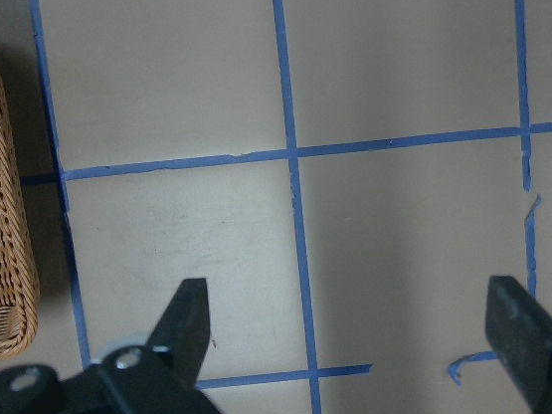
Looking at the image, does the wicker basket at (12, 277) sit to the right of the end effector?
No
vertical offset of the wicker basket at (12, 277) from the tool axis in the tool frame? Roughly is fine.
12 centimetres down
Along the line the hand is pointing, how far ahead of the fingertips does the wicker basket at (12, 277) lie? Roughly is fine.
28 centimetres
